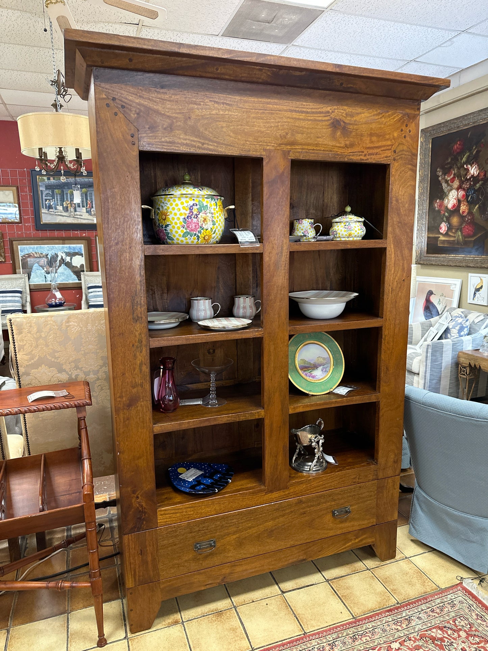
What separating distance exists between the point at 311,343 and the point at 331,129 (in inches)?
34.2

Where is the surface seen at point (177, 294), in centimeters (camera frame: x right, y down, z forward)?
(-28, -13, 188)

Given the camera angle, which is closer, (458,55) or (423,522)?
(423,522)

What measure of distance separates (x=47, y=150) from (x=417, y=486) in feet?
10.7

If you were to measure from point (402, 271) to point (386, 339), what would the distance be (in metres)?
0.28

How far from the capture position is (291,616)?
1717mm

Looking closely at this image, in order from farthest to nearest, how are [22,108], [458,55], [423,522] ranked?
[22,108], [458,55], [423,522]

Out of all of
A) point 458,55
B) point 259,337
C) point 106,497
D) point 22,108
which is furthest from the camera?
point 22,108

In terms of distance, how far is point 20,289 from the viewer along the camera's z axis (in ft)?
18.4

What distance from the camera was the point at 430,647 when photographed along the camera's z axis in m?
1.56

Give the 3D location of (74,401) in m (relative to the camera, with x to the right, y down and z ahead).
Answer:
(-0.59, 0.26, 1.55)

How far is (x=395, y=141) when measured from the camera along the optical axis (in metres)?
1.73

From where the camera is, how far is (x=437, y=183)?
4488mm

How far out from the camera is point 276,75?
148 cm

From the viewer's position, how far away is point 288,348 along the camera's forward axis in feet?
6.12

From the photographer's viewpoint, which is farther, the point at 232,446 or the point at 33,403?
the point at 232,446

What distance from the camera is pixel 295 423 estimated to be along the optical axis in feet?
7.15

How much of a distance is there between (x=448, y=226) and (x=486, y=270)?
0.65 meters

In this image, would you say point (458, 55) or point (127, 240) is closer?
point (127, 240)

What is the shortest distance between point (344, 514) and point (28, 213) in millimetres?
5434

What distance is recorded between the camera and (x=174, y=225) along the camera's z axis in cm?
158

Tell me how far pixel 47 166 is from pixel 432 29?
9.62 feet

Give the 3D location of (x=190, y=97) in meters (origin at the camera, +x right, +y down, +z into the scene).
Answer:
(-0.17, -0.73, 1.44)
